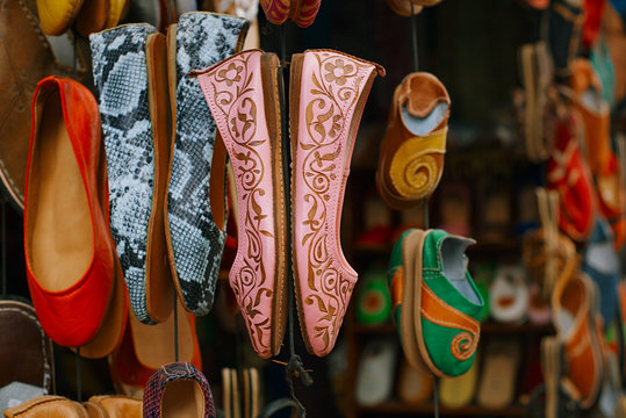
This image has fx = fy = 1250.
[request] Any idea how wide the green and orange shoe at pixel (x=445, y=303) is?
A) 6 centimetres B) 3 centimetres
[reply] A
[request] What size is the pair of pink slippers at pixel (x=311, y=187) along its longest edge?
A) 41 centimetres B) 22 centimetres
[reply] B
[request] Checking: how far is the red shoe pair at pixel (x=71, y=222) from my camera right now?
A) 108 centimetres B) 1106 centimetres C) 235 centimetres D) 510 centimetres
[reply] A
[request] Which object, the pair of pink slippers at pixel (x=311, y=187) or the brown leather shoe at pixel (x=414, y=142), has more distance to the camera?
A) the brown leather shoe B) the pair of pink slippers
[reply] A
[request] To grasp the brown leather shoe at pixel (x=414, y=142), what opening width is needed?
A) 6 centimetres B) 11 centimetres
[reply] A
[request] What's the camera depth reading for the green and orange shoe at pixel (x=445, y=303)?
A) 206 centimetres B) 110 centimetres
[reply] B
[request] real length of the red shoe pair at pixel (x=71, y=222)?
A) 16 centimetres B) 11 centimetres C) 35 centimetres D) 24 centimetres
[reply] D
